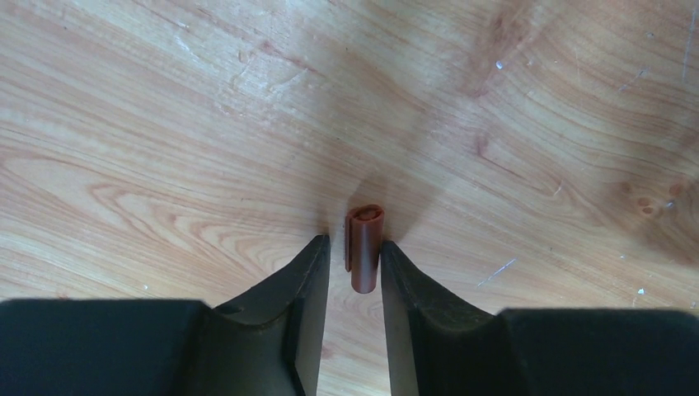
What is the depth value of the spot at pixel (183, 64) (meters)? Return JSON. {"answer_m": 0.109}
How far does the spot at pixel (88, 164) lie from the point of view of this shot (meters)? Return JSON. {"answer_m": 0.131}
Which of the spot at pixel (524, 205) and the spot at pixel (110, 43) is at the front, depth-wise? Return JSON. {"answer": "spot at pixel (110, 43)"}
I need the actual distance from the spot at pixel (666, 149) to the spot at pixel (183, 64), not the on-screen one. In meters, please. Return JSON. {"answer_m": 0.163}
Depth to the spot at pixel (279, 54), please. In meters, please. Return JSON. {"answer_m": 0.107}
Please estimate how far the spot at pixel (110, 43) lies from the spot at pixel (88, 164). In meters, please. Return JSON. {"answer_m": 0.049}
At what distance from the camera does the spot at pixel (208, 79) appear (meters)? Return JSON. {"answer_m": 0.112}
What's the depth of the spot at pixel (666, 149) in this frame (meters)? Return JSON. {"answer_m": 0.122}
